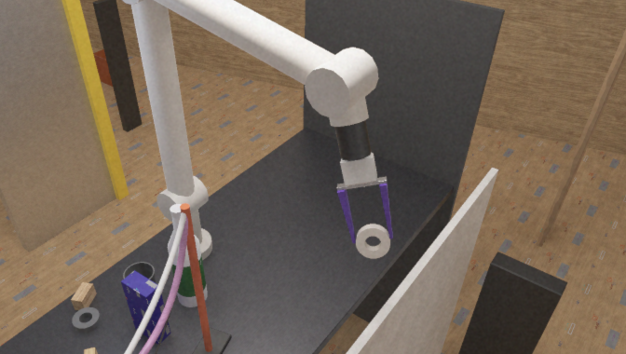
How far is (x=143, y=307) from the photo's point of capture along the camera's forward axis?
1.135 metres

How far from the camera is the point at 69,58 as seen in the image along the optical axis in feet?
8.046

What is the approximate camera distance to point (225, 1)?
0.941m

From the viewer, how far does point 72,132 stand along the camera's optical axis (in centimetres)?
261.2

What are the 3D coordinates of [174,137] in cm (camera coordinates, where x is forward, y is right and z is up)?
(119.3, -32.3, 9.2)

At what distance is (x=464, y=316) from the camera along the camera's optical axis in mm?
2428

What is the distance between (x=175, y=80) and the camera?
3.701 feet

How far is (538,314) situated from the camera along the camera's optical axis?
5.286 ft

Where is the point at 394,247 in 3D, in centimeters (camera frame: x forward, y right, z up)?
(149.2, 23.3, -20.2)

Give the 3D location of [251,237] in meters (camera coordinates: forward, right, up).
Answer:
(1.508, -0.180, -0.177)

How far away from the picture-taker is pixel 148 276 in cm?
128.4

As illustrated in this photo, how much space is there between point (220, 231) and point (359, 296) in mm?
459

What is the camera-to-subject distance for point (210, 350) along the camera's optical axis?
1.176 m

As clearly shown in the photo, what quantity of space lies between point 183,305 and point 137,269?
0.487 ft

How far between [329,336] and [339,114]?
0.611 metres
